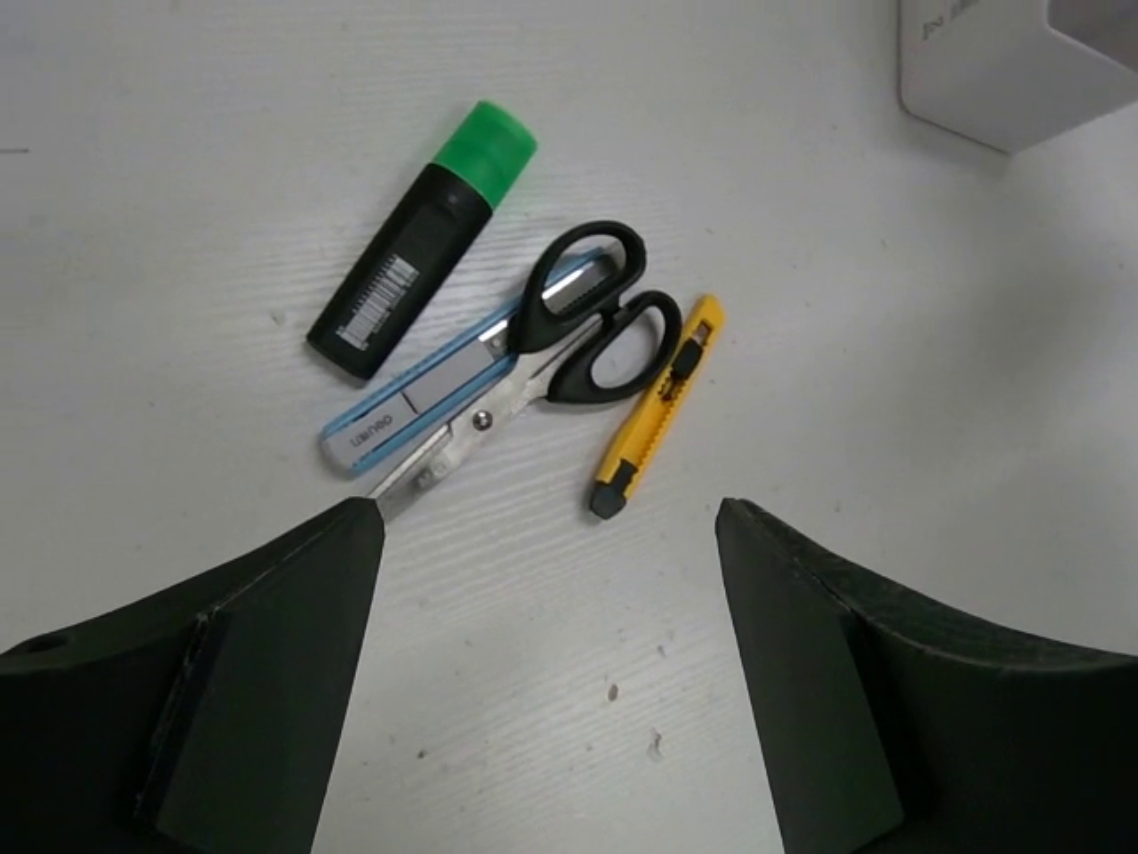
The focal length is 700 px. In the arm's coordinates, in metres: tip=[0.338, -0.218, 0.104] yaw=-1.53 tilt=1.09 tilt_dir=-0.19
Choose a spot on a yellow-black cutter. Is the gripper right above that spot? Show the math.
Yellow-black cutter: pixel (657, 406)
Going straight down, the gripper lands at: (447, 523)
Error right in the image ≈ 0.078 m
Error up in the image ≈ 0.045 m
Image right, in the arm's axes = (cos(yaw), sin(yaw)) = (cos(-1.53), sin(-1.53)) = (0.041, -0.999)
Image up, in the arm's axes = (-sin(yaw), cos(yaw)) = (0.999, 0.041)
Move = error right × image right + error up × image up = 0.078 × (0.041, -0.999) + 0.045 × (0.999, 0.041) = (0.048, -0.076) m
New position = tip + move = (0.338, -0.218) + (0.048, -0.076) = (0.386, -0.294) m
Length of the move = √(0.048² + (-0.076)²) = 0.090 m
Lined up (within 0.02 m)? 0.090 ≥ 0.02, so no
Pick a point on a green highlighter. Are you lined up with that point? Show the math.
Green highlighter: pixel (422, 242)
Going straight down, the gripper lands at: (447, 523)
Error right in the image ≈ -0.014 m
Error up in the image ≈ 0.090 m
Image right, in the arm's axes = (cos(yaw), sin(yaw)) = (cos(-1.53), sin(-1.53)) = (0.041, -0.999)
Image up, in the arm's axes = (-sin(yaw), cos(yaw)) = (0.999, 0.041)
Move = error right × image right + error up × image up = -0.014 × (0.041, -0.999) + 0.090 × (0.999, 0.041) = (0.089, 0.018) m
New position = tip + move = (0.338, -0.218) + (0.089, 0.018) = (0.427, -0.200) m
Length of the move = √(0.089² + 0.018²) = 0.091 m
Lined up (within 0.02 m)? 0.091 ≥ 0.02, so no
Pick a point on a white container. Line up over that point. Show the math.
White container: pixel (1023, 73)
Going straight down, the gripper lands at: (447, 523)
Error right in the image ≈ 0.242 m
Error up in the image ≈ 0.197 m
Image right, in the arm's axes = (cos(yaw), sin(yaw)) = (cos(-1.53), sin(-1.53)) = (0.041, -0.999)
Image up, in the arm's axes = (-sin(yaw), cos(yaw)) = (0.999, 0.041)
Move = error right × image right + error up × image up = 0.242 × (0.041, -0.999) + 0.197 × (0.999, 0.041) = (0.207, -0.234) m
New position = tip + move = (0.338, -0.218) + (0.207, -0.234) = (0.545, -0.452) m
Length of the move = √(0.207² + (-0.234)²) = 0.312 m
Lined up before the move (within 0.02 m)? 0.312 ≥ 0.02, so no
